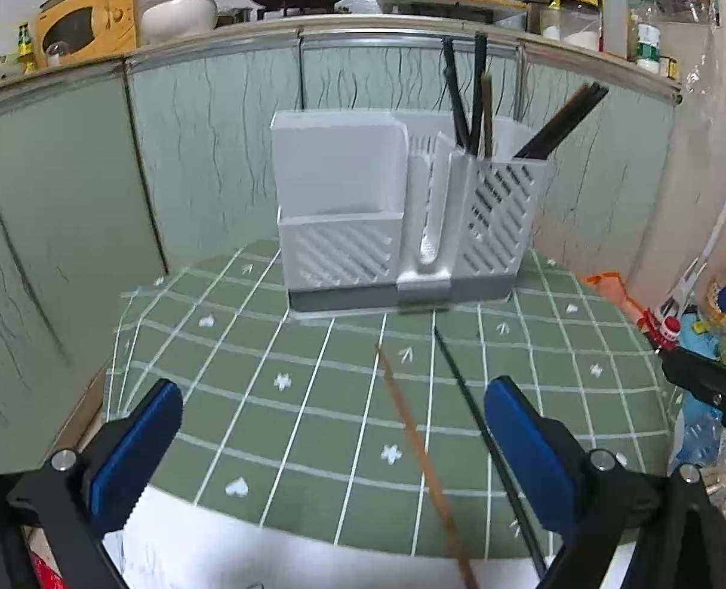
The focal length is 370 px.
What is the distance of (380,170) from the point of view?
289mm

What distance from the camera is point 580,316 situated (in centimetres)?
37.1

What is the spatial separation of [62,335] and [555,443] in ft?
2.782

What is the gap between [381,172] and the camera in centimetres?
29.0

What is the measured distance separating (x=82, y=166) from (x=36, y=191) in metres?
0.141

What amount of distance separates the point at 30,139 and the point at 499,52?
922 millimetres

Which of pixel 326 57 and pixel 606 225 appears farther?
pixel 606 225

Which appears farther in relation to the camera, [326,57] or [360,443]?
[326,57]

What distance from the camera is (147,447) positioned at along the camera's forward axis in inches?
3.14

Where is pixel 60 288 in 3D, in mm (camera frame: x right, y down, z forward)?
(-620, -7, 567)

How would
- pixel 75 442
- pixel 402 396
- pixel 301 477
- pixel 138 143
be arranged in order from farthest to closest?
pixel 138 143
pixel 75 442
pixel 402 396
pixel 301 477

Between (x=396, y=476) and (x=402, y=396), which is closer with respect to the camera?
(x=396, y=476)

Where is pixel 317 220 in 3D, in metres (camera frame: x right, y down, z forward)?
(-0.036, -0.059, 0.289)

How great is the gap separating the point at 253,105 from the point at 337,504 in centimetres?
75.8

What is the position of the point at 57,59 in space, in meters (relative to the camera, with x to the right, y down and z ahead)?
(-0.936, -0.737, 0.660)

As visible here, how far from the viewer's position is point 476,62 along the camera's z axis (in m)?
0.204

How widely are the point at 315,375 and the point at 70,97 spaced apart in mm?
754

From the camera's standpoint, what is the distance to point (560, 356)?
322mm

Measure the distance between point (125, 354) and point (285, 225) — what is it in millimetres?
212

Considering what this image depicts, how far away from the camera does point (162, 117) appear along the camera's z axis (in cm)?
70.6

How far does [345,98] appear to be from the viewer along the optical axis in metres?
0.675

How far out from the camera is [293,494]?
0.713 feet

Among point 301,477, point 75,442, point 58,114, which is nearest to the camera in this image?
point 301,477
